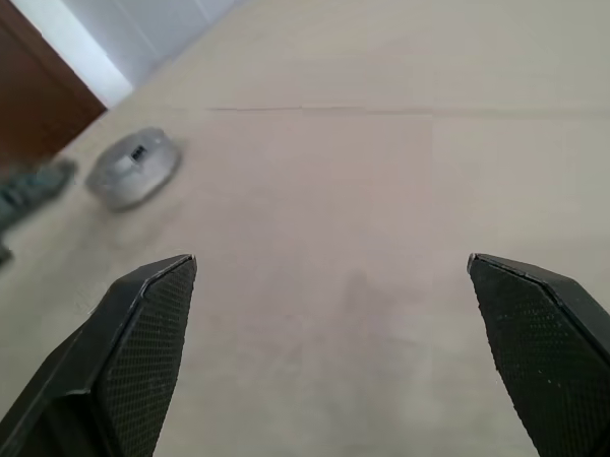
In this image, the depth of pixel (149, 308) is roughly 2.8 inches.
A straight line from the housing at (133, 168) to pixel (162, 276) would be 13.4 inches long.
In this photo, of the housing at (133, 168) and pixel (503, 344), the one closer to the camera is pixel (503, 344).
